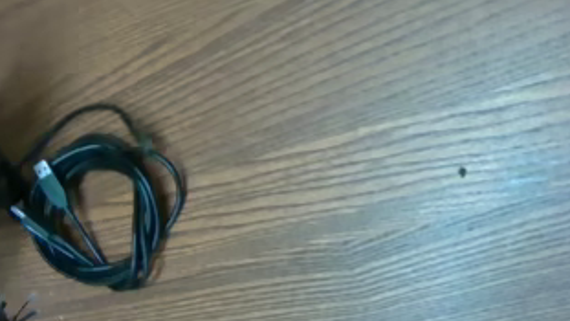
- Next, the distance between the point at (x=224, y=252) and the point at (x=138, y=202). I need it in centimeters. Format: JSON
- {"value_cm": 8.2}
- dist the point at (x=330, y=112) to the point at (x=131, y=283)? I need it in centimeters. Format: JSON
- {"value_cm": 20.6}
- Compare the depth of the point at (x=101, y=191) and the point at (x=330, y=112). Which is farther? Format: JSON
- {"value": "point at (x=101, y=191)"}
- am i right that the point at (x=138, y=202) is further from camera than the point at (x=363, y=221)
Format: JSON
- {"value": true}
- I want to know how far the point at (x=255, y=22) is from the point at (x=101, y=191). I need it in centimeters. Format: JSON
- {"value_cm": 19.0}
